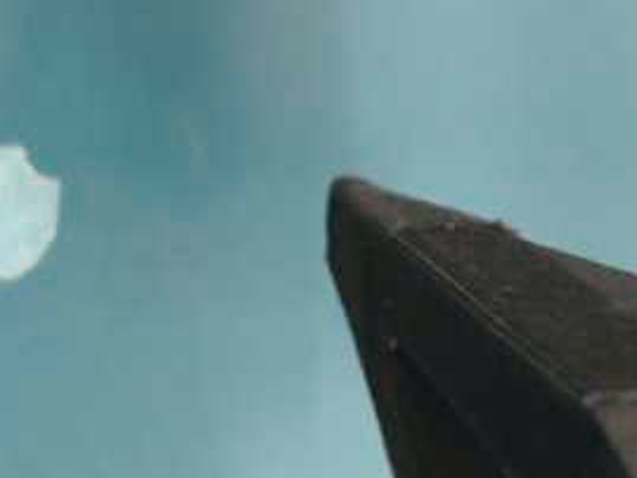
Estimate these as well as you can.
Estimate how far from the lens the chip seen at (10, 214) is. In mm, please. 186 mm
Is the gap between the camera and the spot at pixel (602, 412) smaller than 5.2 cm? no
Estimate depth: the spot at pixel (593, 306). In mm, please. 102 mm
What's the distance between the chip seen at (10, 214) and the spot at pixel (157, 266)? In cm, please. 2.0 cm
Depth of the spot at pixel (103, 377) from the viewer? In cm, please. 18.8 cm
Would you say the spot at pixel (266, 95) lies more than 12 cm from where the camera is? yes
